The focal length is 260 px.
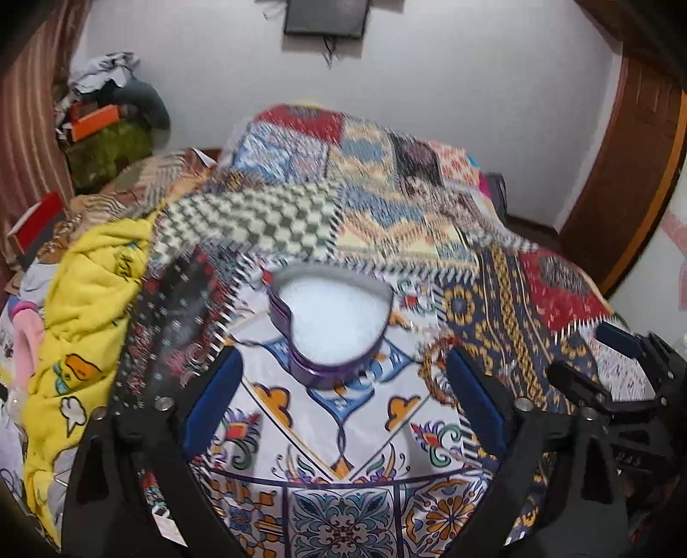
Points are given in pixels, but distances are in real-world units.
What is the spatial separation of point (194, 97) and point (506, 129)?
1.86 m

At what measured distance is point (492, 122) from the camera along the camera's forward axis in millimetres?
1210

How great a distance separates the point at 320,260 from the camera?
270mm

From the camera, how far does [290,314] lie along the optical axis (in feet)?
0.59

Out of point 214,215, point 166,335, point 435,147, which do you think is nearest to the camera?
point 166,335

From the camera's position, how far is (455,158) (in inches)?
27.66

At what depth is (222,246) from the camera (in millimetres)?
241

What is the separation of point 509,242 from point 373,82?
3.812 feet

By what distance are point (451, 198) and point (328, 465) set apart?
0.64 m

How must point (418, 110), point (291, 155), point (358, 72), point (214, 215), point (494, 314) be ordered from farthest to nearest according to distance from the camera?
point (418, 110)
point (358, 72)
point (291, 155)
point (214, 215)
point (494, 314)

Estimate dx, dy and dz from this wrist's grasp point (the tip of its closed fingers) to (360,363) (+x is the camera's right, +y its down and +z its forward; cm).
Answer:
(1.1, 2.5, 4.4)

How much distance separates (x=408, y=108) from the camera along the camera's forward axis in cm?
120.4

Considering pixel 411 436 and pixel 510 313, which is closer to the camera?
pixel 411 436

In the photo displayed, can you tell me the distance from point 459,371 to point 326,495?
0.356 ft

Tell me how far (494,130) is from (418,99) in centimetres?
52.5

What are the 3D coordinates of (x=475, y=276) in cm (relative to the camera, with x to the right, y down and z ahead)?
(14.9, 0.0, 27.6)

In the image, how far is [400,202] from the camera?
34.6 centimetres

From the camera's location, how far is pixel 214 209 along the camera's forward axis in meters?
0.32

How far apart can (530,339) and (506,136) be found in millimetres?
1611

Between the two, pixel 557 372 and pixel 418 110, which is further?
pixel 418 110

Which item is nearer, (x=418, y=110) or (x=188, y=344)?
(x=188, y=344)

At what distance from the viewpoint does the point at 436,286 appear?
267 mm

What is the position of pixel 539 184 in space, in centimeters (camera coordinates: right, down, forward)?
(144.4, -68.4, 147.3)

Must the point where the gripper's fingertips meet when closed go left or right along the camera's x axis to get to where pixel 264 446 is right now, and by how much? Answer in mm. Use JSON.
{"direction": "left", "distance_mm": 51}

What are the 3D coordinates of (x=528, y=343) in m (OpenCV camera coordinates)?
(0.210, 0.076, 0.241)

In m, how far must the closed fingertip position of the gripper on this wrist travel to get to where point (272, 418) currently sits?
0.08

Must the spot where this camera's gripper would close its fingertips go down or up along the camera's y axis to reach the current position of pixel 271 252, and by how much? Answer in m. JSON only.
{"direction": "up", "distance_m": 0.060}
